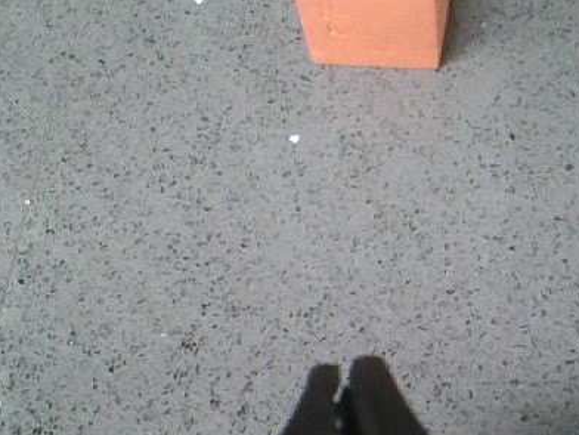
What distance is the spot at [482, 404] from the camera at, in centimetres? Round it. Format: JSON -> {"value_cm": 25}
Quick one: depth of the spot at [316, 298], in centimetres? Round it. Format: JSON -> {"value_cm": 29}
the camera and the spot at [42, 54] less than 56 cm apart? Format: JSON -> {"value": true}
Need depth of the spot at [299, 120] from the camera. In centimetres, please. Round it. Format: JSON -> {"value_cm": 33}
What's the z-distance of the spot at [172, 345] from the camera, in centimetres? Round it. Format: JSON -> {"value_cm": 29}
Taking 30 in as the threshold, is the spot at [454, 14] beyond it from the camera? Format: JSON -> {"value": false}
